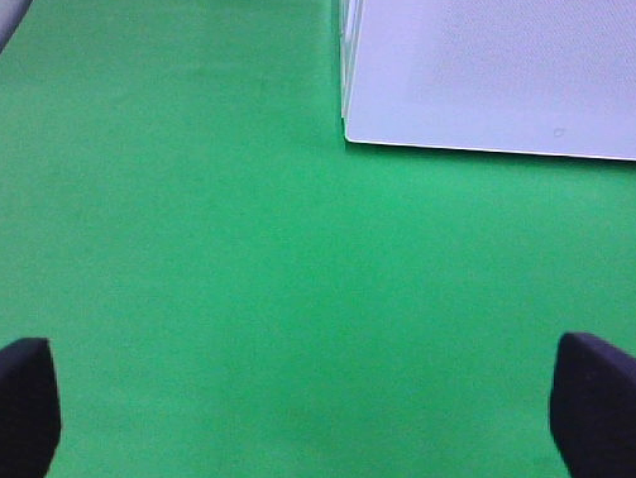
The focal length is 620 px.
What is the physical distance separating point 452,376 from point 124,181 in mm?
297

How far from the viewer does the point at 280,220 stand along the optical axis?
0.489 m

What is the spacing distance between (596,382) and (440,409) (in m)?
0.303

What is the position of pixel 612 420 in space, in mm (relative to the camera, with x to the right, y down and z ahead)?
(47, 29, 103)

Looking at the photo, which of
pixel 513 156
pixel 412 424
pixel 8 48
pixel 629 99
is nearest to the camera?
pixel 412 424

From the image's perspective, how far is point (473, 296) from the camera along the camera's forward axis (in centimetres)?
45.3

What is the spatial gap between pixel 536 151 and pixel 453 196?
0.297ft

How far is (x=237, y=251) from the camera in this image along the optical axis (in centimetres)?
46.8

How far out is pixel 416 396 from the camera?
40.1 cm

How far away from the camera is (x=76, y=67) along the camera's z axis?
0.602 meters

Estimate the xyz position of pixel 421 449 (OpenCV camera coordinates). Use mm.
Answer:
(62, 126, 380)

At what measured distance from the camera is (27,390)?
107 millimetres

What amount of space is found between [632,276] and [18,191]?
47.6 cm

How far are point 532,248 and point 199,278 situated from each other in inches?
10.00

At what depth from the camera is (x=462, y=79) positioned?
1.601 feet

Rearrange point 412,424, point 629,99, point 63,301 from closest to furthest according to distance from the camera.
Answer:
point 412,424 → point 63,301 → point 629,99

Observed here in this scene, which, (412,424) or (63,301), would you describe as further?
(63,301)

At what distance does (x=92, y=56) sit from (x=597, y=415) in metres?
0.613

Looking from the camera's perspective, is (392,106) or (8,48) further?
(8,48)

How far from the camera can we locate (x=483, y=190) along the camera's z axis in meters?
0.522

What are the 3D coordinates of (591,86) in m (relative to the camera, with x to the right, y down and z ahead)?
(0.214, -0.120, 0.493)

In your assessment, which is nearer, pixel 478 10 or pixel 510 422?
pixel 510 422

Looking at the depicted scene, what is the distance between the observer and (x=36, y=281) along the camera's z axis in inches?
17.33
